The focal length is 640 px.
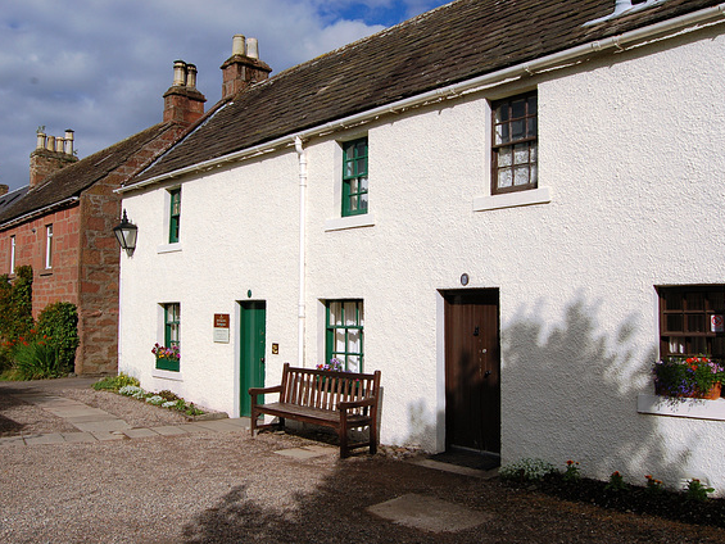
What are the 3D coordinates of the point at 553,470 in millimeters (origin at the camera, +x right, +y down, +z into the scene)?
(2055, 2132, 6904)

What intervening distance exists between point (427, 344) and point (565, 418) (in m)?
2.07

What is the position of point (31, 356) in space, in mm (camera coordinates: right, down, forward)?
(-9276, 2354, 17734)

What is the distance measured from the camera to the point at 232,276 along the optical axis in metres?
11.9

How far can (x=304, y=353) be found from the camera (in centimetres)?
1009

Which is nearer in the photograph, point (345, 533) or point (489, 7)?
point (345, 533)

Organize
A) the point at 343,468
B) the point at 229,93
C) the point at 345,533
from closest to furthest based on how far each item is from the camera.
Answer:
the point at 345,533 → the point at 343,468 → the point at 229,93

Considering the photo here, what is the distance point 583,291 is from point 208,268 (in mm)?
7827

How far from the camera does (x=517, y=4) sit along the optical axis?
374 inches

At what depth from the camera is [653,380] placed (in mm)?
6249

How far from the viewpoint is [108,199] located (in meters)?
17.9

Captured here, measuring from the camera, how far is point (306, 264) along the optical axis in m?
10.2

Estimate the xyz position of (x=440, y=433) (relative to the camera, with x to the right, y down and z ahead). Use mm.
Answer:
(999, 2058, 8183)

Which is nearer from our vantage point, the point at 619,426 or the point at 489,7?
the point at 619,426

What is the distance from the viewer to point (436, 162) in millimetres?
8393

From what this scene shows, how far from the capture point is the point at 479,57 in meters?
8.45

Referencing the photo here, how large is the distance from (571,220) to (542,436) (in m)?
2.41

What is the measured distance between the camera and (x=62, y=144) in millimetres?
30412

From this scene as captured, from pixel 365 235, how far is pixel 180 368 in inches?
241

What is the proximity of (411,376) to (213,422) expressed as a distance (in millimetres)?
4451

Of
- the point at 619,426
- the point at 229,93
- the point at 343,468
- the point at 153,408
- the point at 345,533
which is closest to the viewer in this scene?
the point at 345,533

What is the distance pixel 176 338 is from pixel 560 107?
9.82 metres
